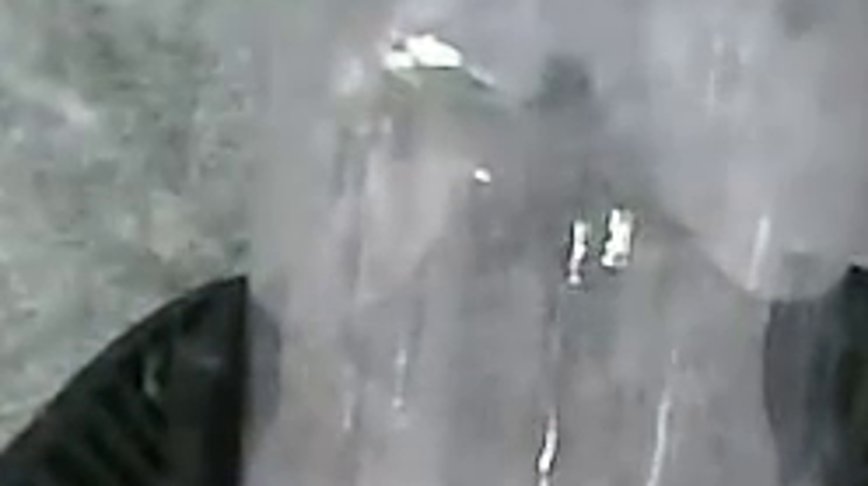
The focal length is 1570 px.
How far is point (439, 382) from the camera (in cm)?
12.0
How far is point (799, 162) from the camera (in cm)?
11.9
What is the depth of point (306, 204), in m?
0.121
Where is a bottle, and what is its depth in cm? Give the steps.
Position in the image: (572, 78)
Edge pixels: (257, 222), (843, 272)
Size in the image = sqrt((843 - 257)^2 + (272 - 222)^2) = 588 px
True size ≈ 4.7 cm
Depth = focal length * true size / size in the image = 1570 * 4.7 / 588 = 12.5 cm
